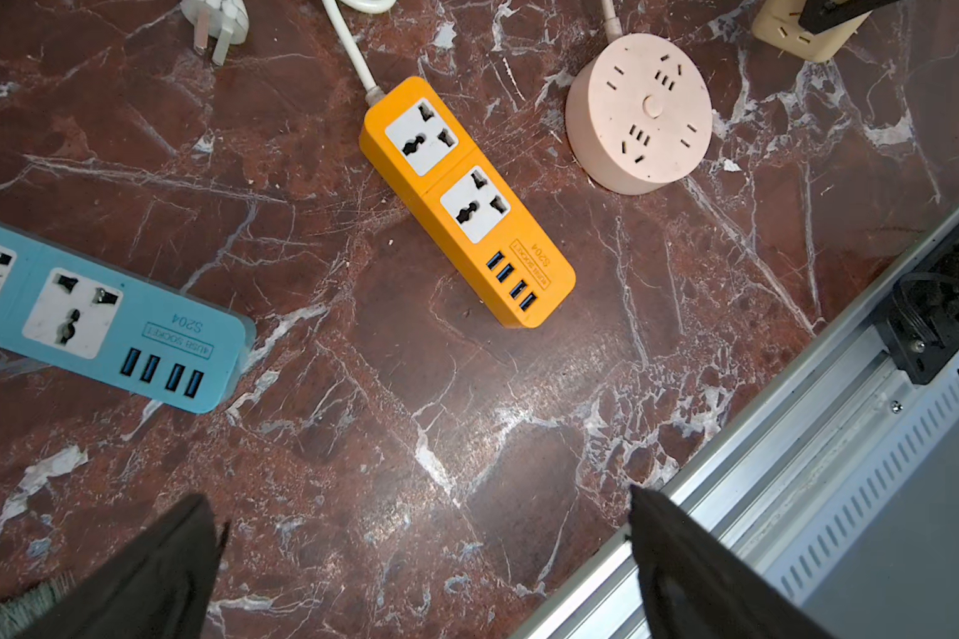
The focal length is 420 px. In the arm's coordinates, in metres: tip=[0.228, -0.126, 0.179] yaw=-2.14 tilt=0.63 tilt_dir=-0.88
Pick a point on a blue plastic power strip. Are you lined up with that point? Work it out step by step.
Blue plastic power strip: at (56, 305)
Spot straight below the gripper: (360, 401)
Error right in the image ≈ -0.150 m
Error up in the image ≈ 0.052 m
Image right, in the arm's axes = (cos(yaw), sin(yaw)) = (cos(-2.14), sin(-2.14)) = (-0.539, -0.842)
Image up, in the arm's axes = (-sin(yaw), cos(yaw)) = (0.842, -0.539)
Move = error right · image right + error up · image up = -0.150 · (-0.539, -0.842) + 0.052 · (0.842, -0.539) = (0.125, 0.098) m
Target = tip + move = (0.228, -0.126) + (0.125, 0.098) = (0.353, -0.028) m
Distance to move = √(0.125² + 0.098²) = 0.159 m
Lined up (within 0.02 m)? 0.159 ≥ 0.02, so no
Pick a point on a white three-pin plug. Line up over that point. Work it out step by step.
White three-pin plug: at (213, 19)
Spot straight below the gripper: (360, 401)
Error right in the image ≈ -0.088 m
Error up in the image ≈ 0.204 m
Image right, in the arm's axes = (cos(yaw), sin(yaw)) = (cos(-2.14), sin(-2.14)) = (-0.539, -0.842)
Image up, in the arm's axes = (-sin(yaw), cos(yaw)) = (0.842, -0.539)
Move = error right · image right + error up · image up = -0.088 · (-0.539, -0.842) + 0.204 · (0.842, -0.539) = (0.219, -0.036) m
Target = tip + move = (0.228, -0.126) + (0.219, -0.036) = (0.447, -0.162) m
Distance to move = √(0.219² + (-0.036)²) = 0.222 m
Already lined up (within 0.02 m)? 0.222 ≥ 0.02, so no
